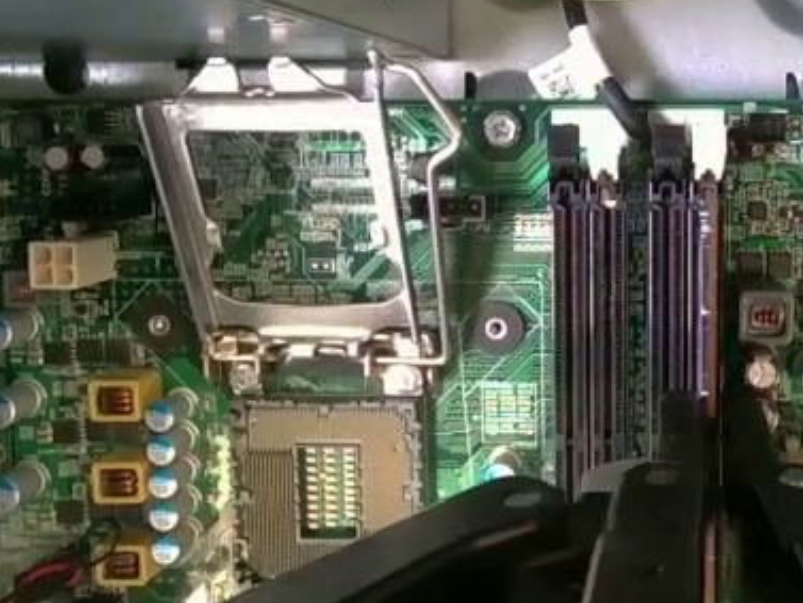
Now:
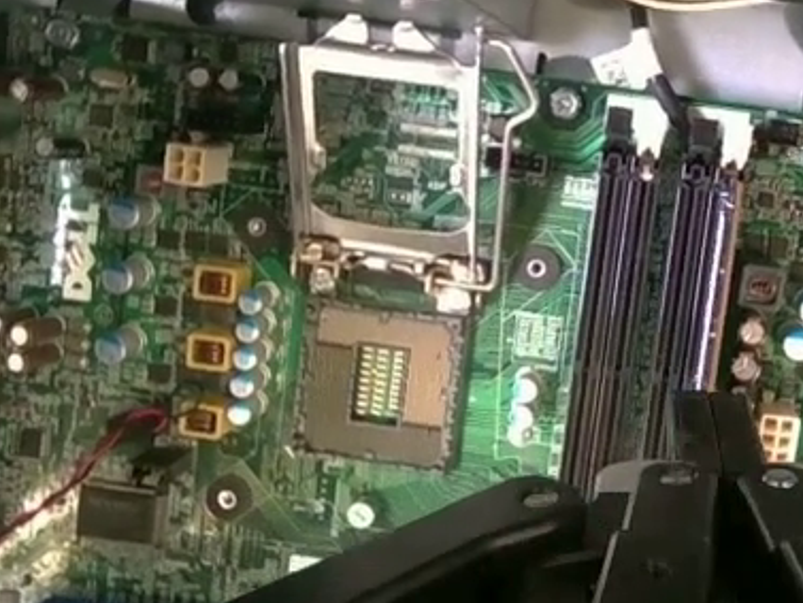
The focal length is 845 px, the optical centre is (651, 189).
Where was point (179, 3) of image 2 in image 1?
[36, 72]
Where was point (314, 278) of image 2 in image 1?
[234, 376]
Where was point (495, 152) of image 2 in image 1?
[423, 199]
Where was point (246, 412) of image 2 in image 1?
[173, 547]
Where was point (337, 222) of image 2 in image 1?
[249, 307]
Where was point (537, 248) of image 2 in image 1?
[494, 305]
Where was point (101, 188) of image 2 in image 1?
out of view
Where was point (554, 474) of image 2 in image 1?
hidden
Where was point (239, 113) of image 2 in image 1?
[115, 195]
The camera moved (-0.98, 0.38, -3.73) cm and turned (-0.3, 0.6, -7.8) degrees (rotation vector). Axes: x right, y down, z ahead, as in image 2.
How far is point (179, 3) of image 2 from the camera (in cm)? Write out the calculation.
In image 1: (36, 72)
Lens distortion: too large to triangulate
Estimated depth ~ 22.3 cm
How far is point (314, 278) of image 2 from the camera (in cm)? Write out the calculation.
In image 1: (234, 376)
Lens distortion: small
Without the rotation = (234, 376) rotated by (0.3, -0.6, 7.8) degrees = (202, 313)
Disparity in x = 202 - 314 = -112 px
Pixels from centre = 202 - 651 = -449 px
Depth = (focal length * move right - pixels from centre * move ahead) / disparity = (845 * (-0.98) - (-449) * (-3.73)) / (-112) = (-828.1 - 1674.77) / (-112) = -2502.87 / (-112) = 22.3 cm
